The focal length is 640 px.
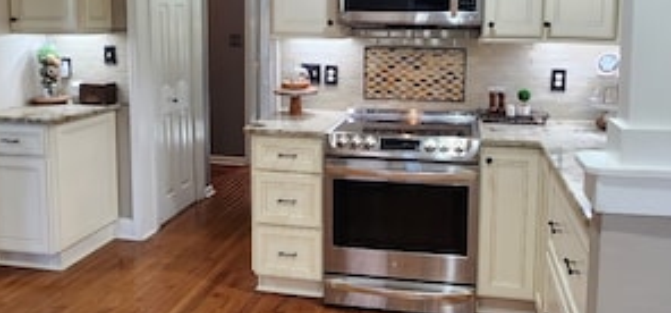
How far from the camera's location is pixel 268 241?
3.33 meters

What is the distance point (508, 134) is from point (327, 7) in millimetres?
1137

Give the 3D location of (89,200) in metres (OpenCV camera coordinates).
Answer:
(-1.46, 0.25, 3.93)

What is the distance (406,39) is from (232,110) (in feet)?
9.76

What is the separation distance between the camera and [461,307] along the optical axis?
3.09m

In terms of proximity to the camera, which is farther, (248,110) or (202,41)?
(248,110)

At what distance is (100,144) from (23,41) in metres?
0.79

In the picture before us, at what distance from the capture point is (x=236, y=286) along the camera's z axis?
351cm

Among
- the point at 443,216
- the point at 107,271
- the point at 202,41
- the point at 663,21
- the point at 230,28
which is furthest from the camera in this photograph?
the point at 230,28

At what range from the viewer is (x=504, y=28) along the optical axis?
124 inches

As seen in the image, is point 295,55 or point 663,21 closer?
point 663,21

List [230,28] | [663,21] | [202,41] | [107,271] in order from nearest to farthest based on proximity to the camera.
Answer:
[663,21] < [107,271] < [202,41] < [230,28]

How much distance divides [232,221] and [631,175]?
3492 mm

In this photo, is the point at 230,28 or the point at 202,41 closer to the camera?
the point at 202,41

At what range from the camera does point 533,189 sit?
292 cm

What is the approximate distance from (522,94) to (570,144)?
68 centimetres

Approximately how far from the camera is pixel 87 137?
151 inches

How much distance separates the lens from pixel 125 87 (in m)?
4.10

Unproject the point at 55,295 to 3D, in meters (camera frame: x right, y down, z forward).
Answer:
(-1.43, 0.70, 3.41)

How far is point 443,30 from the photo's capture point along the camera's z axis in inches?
131

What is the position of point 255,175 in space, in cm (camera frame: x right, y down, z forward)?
(-40, 9, 327)

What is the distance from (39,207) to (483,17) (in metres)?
2.60

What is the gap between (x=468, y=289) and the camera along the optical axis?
308cm
